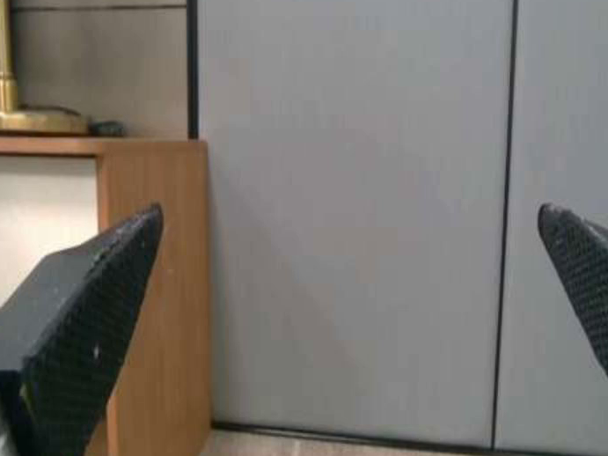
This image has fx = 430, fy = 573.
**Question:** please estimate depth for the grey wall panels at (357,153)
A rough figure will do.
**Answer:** About 72 centimetres from the camera.

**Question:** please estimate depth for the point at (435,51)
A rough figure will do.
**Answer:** About 66 centimetres from the camera.

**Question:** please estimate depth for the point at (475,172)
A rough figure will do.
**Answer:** About 68 centimetres from the camera.

